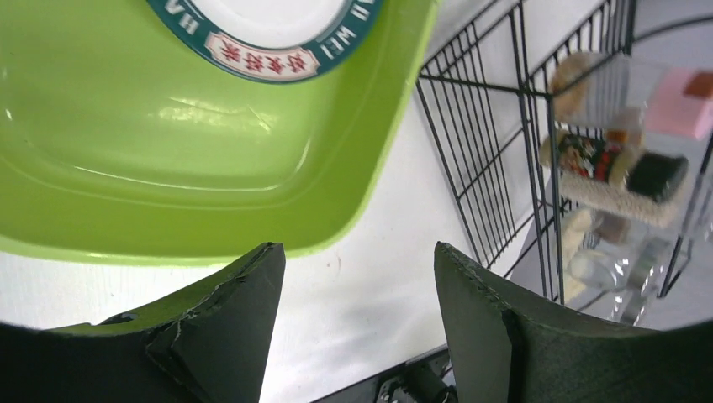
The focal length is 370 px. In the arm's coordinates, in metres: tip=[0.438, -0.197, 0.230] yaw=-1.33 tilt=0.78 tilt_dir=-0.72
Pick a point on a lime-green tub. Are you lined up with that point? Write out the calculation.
Lime-green tub: at (176, 163)
Spot straight below the gripper: (198, 137)
Gap right in the image ≈ -0.020 m
Gap up in the image ≈ -0.018 m
Image right, in the arm's axes = (cos(yaw), sin(yaw)) = (cos(-1.33), sin(-1.33)) = (0.238, -0.971)
Image up, in the arm's axes = (-sin(yaw), cos(yaw)) = (0.971, 0.238)
Move = gap right * image right + gap up * image up = -0.020 * (0.238, -0.971) + (-0.018) * (0.971, 0.238) = (-0.022, 0.015) m
New position = tip + move = (0.438, -0.197) + (-0.022, 0.015) = (0.416, -0.182) m
Distance to move = sqrt((-0.022)^2 + 0.015^2) = 0.027 m
Lined up (within 0.02 m)? 0.027 >= 0.02, so no
